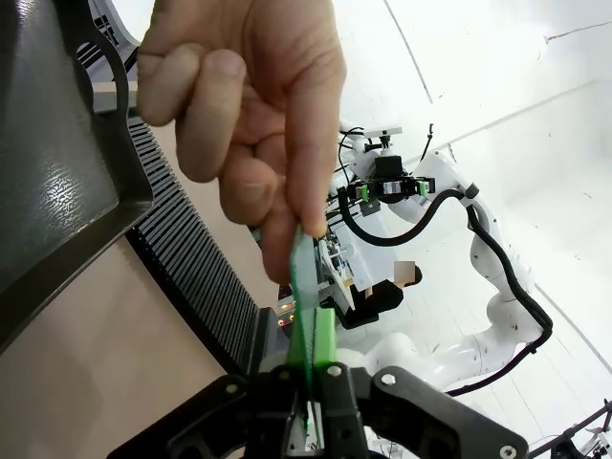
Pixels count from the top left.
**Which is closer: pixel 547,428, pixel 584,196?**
Pixel 547,428.

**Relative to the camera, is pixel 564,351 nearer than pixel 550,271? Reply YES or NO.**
YES.

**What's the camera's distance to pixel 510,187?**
4.34m.

